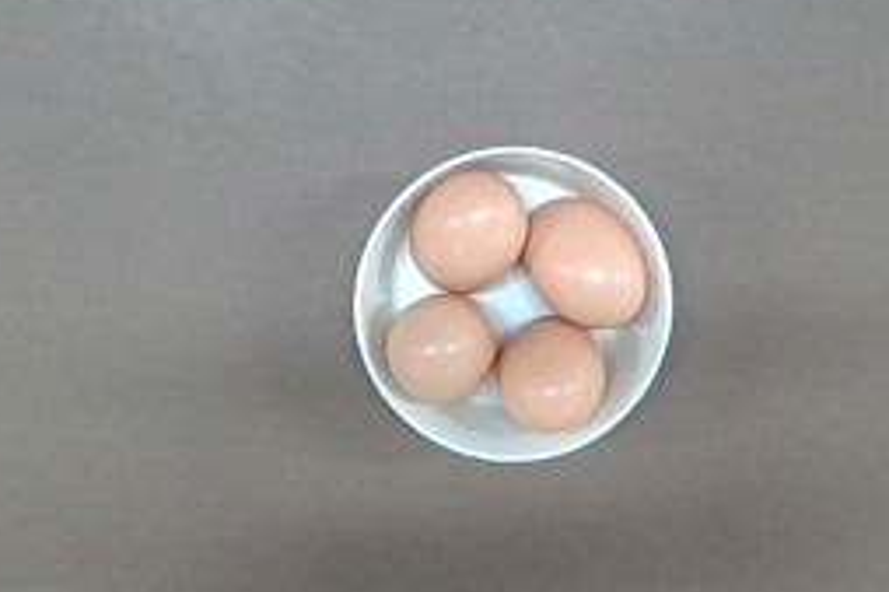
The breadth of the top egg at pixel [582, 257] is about 0.039 metres.
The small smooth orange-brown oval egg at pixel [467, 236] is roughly 0.044 metres across.
